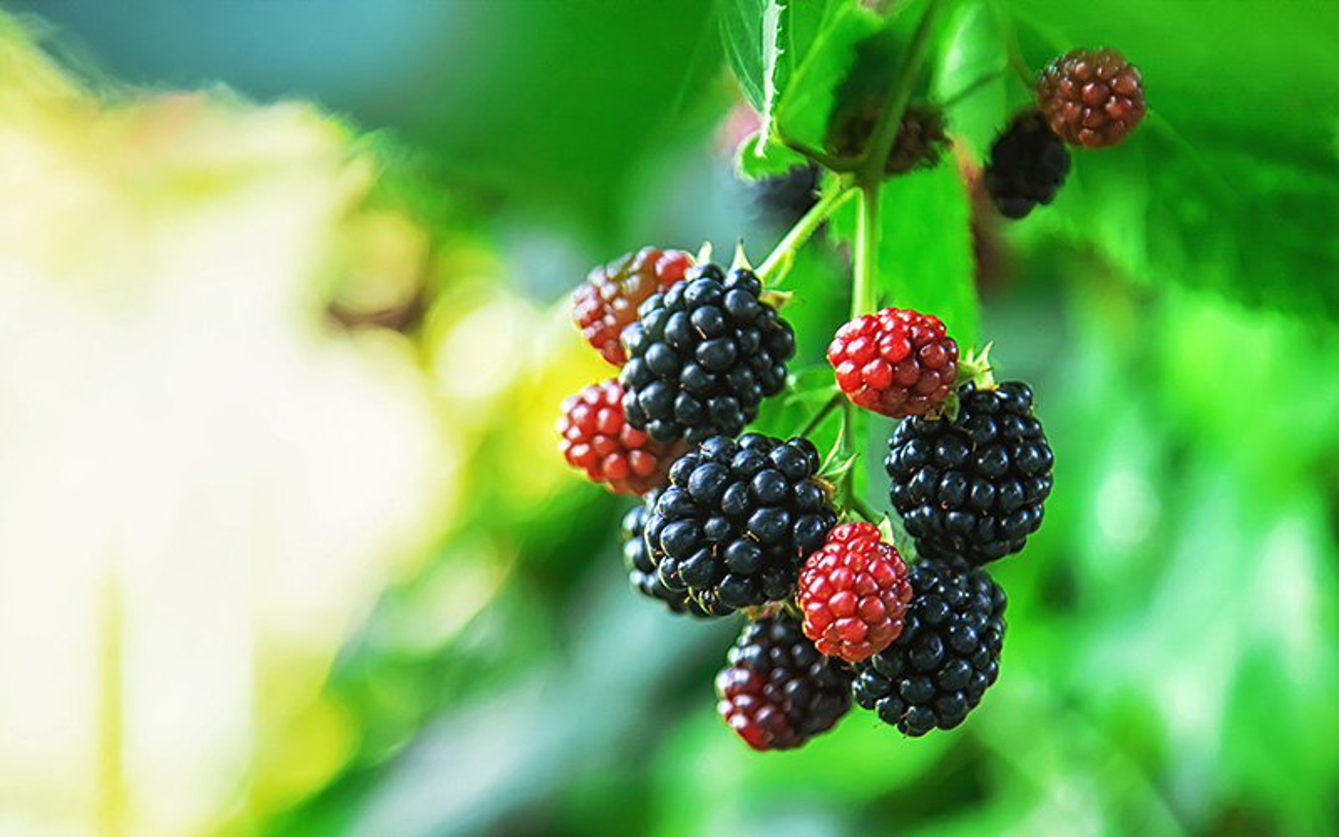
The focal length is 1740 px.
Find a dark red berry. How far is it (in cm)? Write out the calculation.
Location: (780, 687)
Edges: (732, 648), (831, 727)
Apparent size = sqrt((831 - 732)^2 + (727 - 648)^2) = 127 px
Physical size ≈ 1.5 cm
Distance = focal length * physical size / apparent size = 1740 * 1.5 / 127 = 20.6 cm
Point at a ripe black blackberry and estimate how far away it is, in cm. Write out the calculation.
Location: (738, 521)
Edges: (666, 586), (817, 451)
Apparent size = sqrt((817 - 666)^2 + (586 - 451)^2) = 203 px
Physical size ≈ 2.1 cm
Distance = focal length * physical size / apparent size = 1740 * 2.1 / 203 = 18.0 cm
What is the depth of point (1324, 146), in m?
0.20
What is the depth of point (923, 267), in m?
0.22
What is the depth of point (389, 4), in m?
0.17
